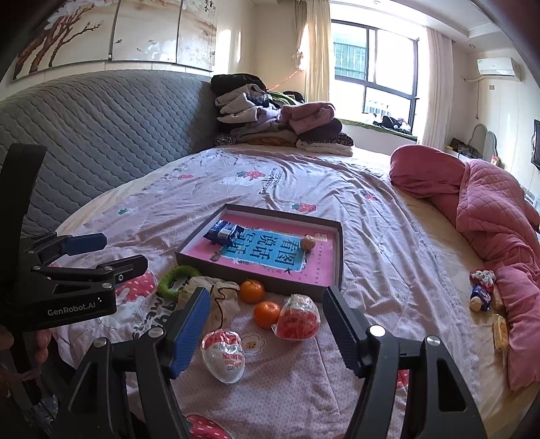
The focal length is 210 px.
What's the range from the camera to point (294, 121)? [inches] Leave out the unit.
48.4

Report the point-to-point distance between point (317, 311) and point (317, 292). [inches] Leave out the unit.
2.1

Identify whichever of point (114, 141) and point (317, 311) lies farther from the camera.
point (114, 141)

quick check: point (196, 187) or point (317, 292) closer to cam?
point (317, 292)

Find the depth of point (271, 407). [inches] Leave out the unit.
7.1

